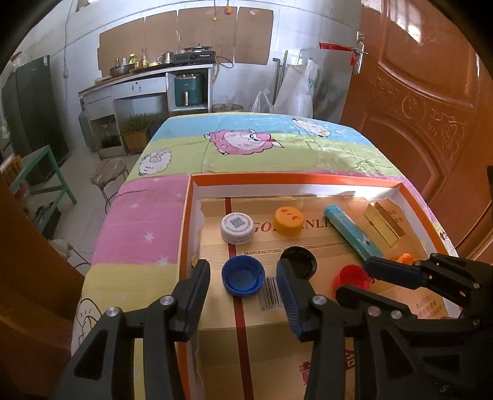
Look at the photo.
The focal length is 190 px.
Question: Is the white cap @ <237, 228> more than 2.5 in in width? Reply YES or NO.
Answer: NO.

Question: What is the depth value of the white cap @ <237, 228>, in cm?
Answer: I'd say 16.1 cm.

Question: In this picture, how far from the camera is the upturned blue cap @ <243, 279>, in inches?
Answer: It's 5.2 in away.

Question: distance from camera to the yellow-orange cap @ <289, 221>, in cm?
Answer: I'd say 17.2 cm.

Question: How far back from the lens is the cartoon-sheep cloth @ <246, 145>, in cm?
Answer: About 30.2 cm from the camera.

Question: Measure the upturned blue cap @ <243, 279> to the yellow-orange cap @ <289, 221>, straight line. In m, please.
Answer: 0.070 m or so.

